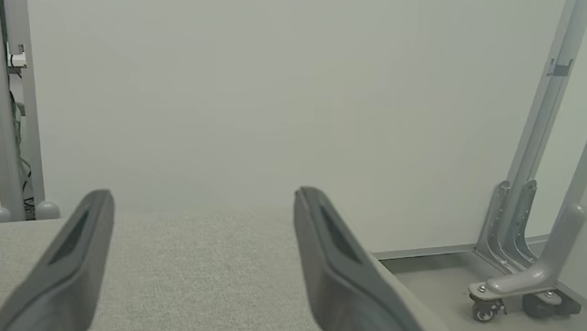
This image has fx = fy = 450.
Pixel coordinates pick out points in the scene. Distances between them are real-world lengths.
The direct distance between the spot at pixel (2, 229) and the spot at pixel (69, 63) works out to 32 cm.
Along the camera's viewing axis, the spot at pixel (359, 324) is 8 cm out.
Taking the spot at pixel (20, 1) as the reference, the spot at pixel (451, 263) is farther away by 53 cm.
